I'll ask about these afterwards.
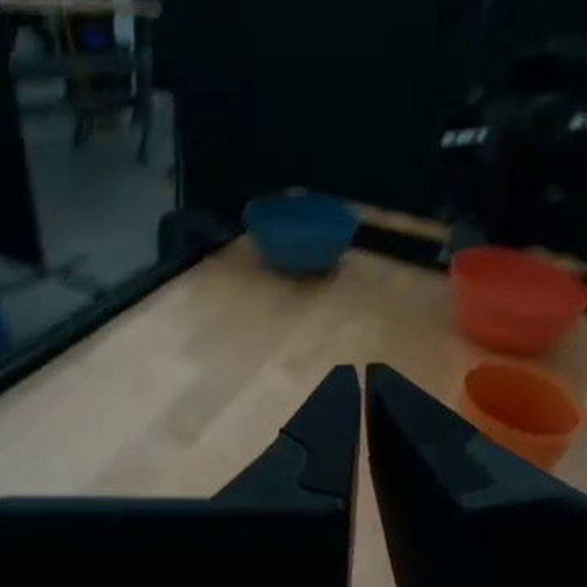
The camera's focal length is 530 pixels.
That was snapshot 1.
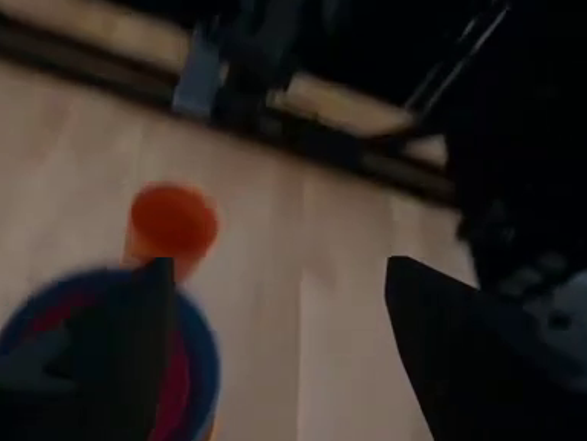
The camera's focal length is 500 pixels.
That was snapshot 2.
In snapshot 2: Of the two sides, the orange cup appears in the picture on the left.
